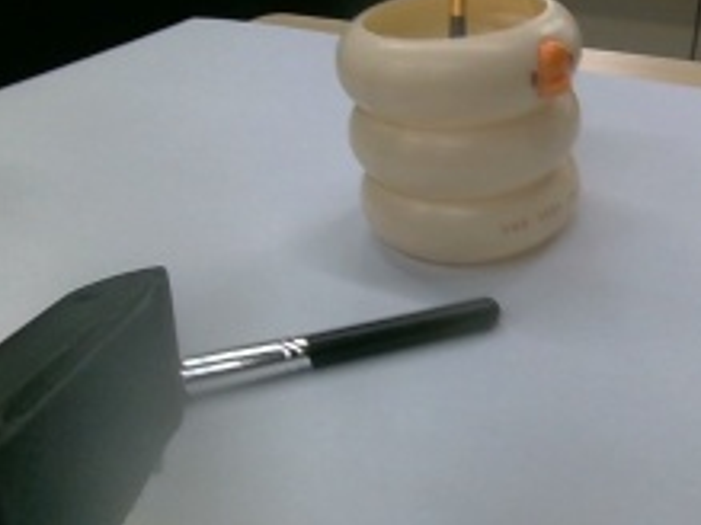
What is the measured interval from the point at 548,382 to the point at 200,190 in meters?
0.245

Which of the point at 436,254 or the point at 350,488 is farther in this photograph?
the point at 436,254

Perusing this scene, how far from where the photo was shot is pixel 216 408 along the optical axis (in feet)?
0.855

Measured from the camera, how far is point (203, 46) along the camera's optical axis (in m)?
0.649

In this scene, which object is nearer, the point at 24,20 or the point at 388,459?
the point at 388,459

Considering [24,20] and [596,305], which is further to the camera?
[24,20]

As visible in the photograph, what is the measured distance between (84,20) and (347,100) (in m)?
0.652

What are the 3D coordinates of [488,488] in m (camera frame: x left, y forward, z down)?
(-0.043, 0.210, 0.069)

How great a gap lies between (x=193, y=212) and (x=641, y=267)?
0.233m

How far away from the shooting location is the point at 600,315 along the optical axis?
0.863 feet

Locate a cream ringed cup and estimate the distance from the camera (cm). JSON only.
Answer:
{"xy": [465, 129], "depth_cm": 26.8}

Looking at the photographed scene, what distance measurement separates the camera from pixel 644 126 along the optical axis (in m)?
0.388

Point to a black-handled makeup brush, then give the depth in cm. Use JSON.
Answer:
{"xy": [337, 344], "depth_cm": 26.4}

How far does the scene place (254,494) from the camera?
0.226m

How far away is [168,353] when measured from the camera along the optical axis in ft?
0.293

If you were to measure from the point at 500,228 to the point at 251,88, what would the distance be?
31.2 cm

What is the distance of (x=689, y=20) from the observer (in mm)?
1404

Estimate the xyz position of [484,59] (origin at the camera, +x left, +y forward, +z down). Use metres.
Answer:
(-0.050, 0.251, -0.075)

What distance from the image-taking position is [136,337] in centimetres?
8.2
